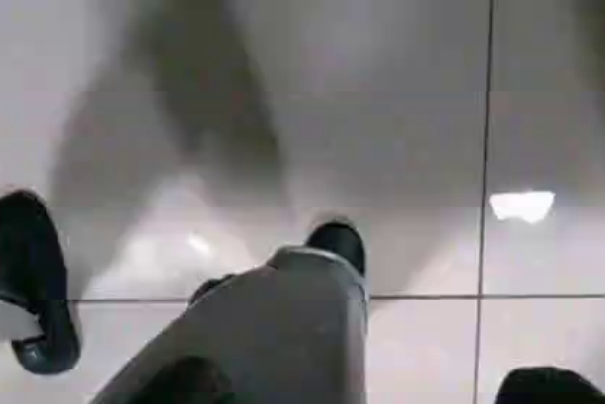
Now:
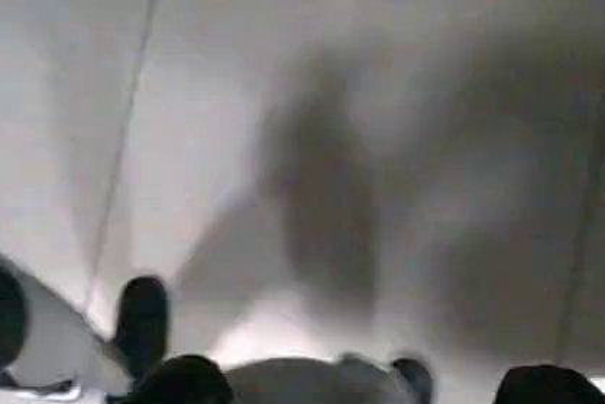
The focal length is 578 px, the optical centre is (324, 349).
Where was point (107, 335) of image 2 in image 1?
out of view
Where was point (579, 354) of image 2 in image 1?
[503, 181]
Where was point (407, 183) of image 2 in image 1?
[286, 20]
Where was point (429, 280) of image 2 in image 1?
[335, 132]
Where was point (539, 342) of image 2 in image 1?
[461, 177]
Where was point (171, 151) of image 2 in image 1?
out of view
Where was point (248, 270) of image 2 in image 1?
[130, 162]
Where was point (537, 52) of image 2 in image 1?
out of view
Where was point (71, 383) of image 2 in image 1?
out of view
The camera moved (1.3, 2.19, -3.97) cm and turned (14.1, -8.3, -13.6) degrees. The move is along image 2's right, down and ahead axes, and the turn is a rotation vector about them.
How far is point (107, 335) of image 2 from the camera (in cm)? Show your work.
Same point in image 1: out of view, so can't triangulate
Depth ≈ 70.9 cm
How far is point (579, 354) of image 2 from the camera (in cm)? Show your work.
Same point in image 1: (503, 181)
Lens distortion: small
Corrected for the turn = (503, 181) rotated by (-14.1, 8.3, 13.6) degrees = (611, 379)
Disparity in x = 611 − 579 = 32 px
Pixels from centre = 611 − 324 = 287 px
Depth = (focal length × move right − pixels from centre × move ahead) ÷ disparity = (578 × 1.3 − 287 × (-3.97)) ÷ 32 = (751.4 − (-1139.39)) ÷ 32 = 1890.79 ÷ 32 = 59.1 cm
